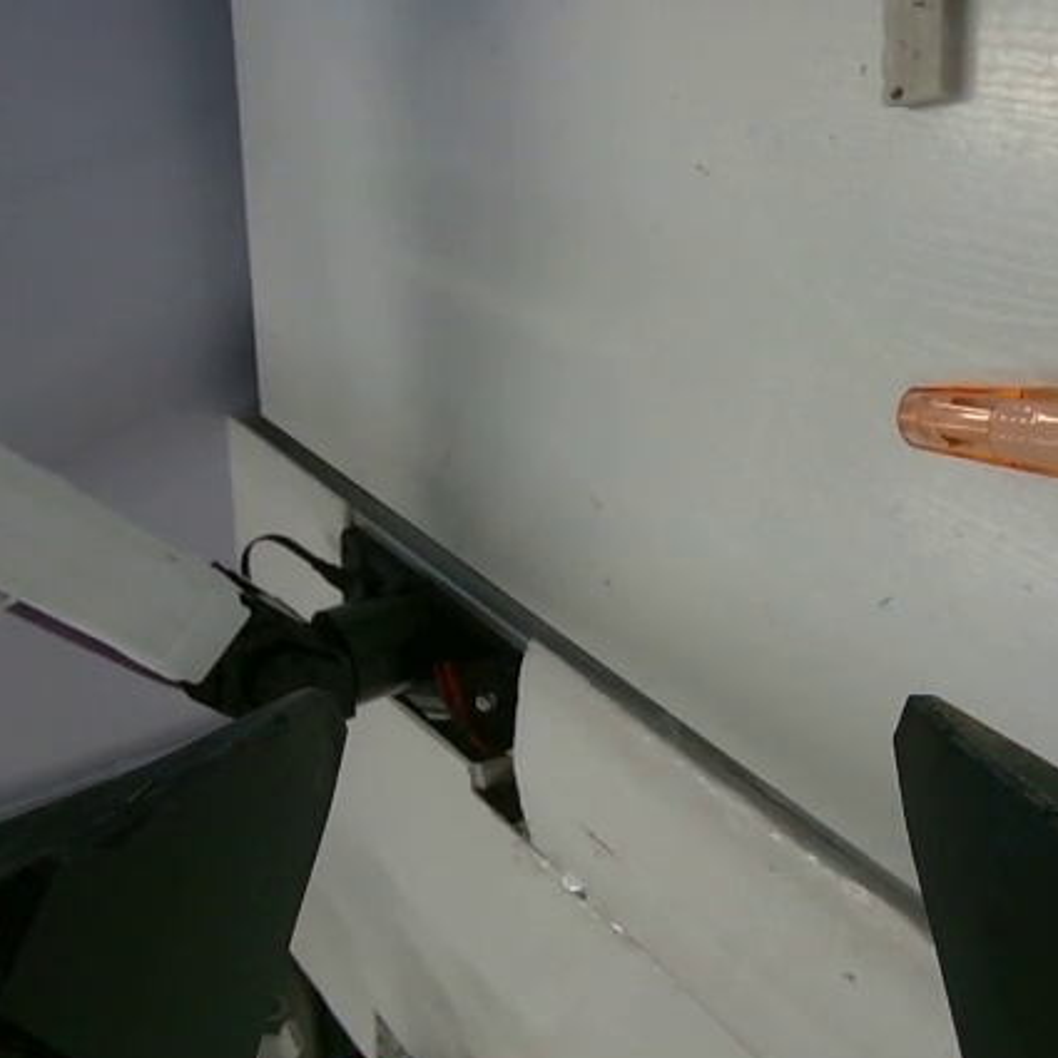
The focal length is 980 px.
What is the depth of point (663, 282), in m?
0.40
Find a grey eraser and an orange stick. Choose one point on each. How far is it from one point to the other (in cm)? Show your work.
Grey eraser: pixel (919, 51), depth: about 28.6 cm
Orange stick: pixel (1036, 436), depth: about 28.8 cm
Offset in the image plane: about 11.9 cm
Depth offset = 28.8 - 28.6 = 0.2 cm
Distance = sqrt(offset in the image plane^2 + depth offset^2) = sqrt(11.9^2 + 0.2^2) = 11.9 cm
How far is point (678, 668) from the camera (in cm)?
45.6
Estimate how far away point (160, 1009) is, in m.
0.10
